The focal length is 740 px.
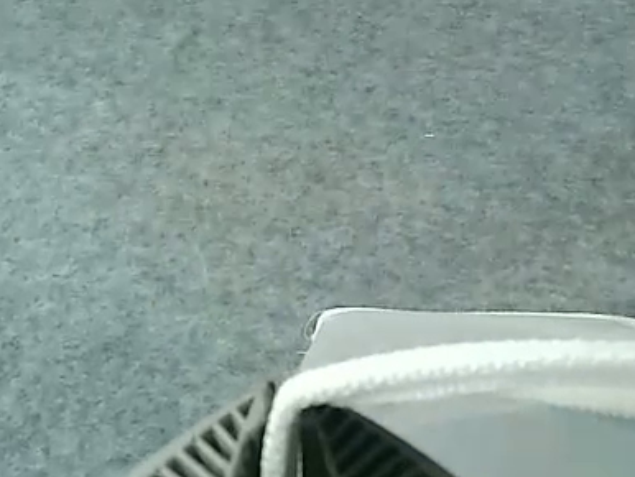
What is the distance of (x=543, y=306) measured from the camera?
31.3 centimetres

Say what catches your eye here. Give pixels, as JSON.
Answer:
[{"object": "translucent white pouch", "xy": [574, 436]}]

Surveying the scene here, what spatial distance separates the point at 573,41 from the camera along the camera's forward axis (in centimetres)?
40.8

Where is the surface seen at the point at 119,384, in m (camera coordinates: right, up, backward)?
(-0.081, -0.060, -0.305)

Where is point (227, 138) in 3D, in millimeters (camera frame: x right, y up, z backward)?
(-45, 50, -383)

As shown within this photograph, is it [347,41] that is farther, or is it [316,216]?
[347,41]

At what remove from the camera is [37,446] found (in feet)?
0.96

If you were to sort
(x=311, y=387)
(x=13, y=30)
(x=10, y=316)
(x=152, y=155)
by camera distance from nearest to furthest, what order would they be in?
(x=311, y=387)
(x=10, y=316)
(x=152, y=155)
(x=13, y=30)

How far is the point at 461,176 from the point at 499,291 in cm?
6.7

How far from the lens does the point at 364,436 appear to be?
0.11 m

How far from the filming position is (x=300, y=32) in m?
0.43

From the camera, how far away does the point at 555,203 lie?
1.135 feet

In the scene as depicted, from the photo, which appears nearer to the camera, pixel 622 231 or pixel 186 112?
pixel 622 231

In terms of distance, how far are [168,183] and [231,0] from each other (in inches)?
5.39

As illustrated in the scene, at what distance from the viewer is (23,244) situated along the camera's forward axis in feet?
1.15

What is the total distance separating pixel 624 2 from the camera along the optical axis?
1.390 ft

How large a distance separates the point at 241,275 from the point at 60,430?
9.7 centimetres

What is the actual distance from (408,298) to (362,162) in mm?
82
